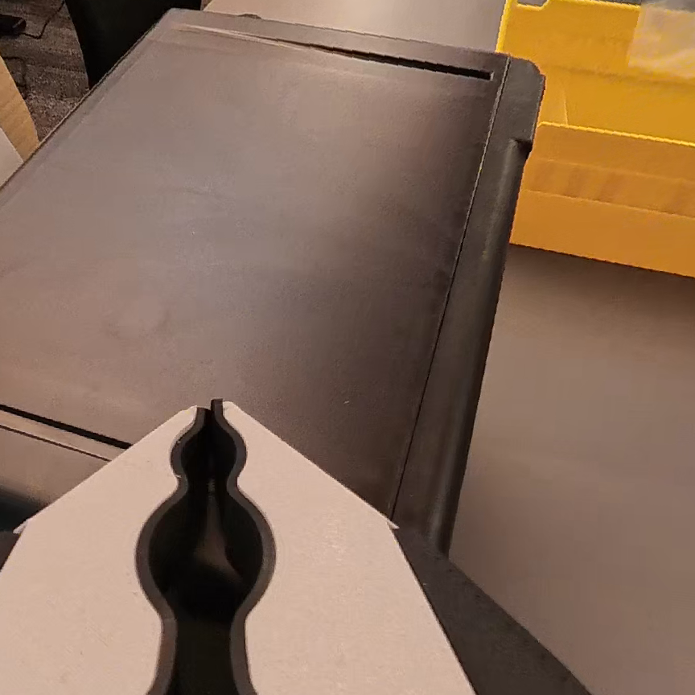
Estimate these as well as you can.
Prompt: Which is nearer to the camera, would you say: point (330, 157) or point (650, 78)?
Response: point (330, 157)

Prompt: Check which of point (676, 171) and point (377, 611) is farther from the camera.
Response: point (676, 171)

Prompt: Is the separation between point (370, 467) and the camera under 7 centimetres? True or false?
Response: false

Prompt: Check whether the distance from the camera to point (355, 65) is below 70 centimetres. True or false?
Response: true

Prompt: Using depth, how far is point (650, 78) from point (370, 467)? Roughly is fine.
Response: approximately 63 centimetres

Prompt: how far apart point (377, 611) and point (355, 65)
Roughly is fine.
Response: approximately 25 centimetres

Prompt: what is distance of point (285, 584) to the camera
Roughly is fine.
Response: approximately 8 centimetres

